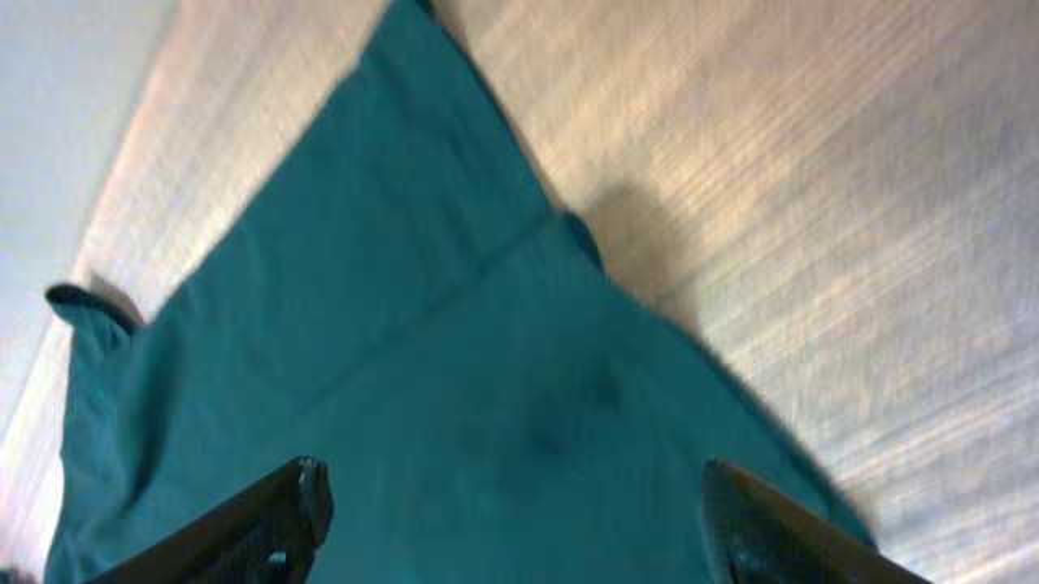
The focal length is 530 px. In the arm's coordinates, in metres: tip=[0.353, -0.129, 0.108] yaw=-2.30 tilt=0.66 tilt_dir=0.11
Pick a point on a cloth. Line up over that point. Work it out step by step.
Cloth: at (398, 334)
Spot straight below the gripper: (673, 383)
Offset right in the picture ≈ -0.139 m
Offset up in the picture ≈ 0.011 m
Picture right, in the arm's axes = (cos(yaw), sin(yaw)) = (cos(-2.30), sin(-2.30)) = (-0.666, -0.746)
Picture up, in the arm's axes = (-sin(yaw), cos(yaw)) = (0.746, -0.666)
Move = offset right * picture right + offset up * picture up = -0.139 * (-0.666, -0.746) + 0.011 * (0.746, -0.666) = (0.101, 0.096) m
New position = tip + move = (0.353, -0.129) + (0.101, 0.096) = (0.454, -0.033) m
Distance to move = sqrt(0.101^2 + 0.096^2) = 0.139 m
Lined up before the move (within 0.02 m)? 0.139 >= 0.02, so no
